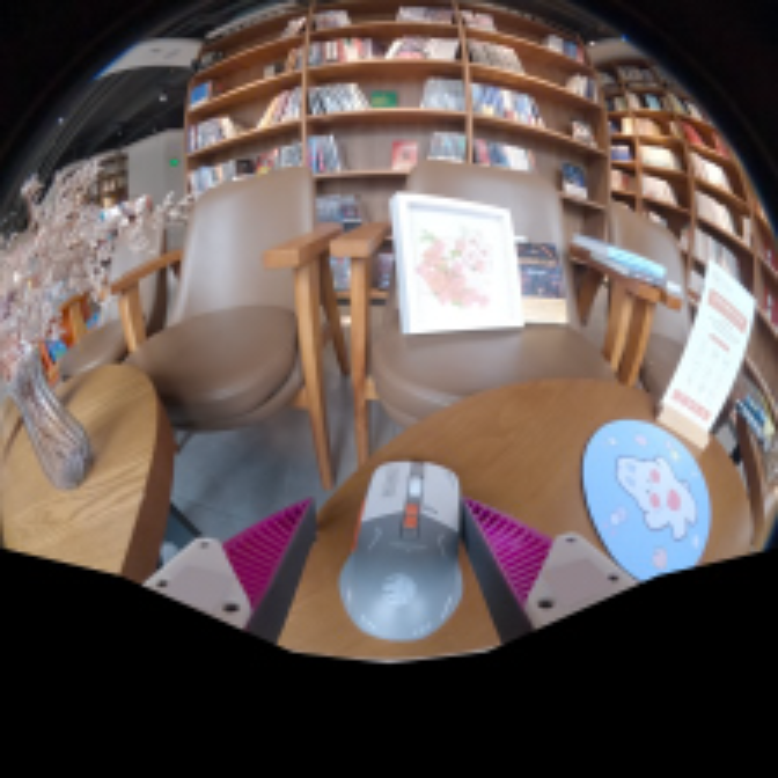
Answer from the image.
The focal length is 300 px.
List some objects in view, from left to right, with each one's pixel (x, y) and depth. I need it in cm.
1. brown leather chair: [241, 345]; 58.7 cm
2. book: [404, 151]; 135.3 cm
3. brown leather chair: [418, 376]; 48.7 cm
4. book: [449, 147]; 116.0 cm
5. white framed picture: [456, 265]; 58.6 cm
6. small round wooden table: [515, 449]; 24.4 cm
7. book: [543, 279]; 65.3 cm
8. book: [574, 185]; 121.9 cm

